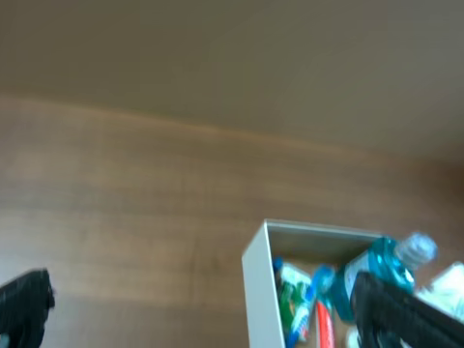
finger-to-mouthwash bottle seen at 391,259 gap: 14.3 inches
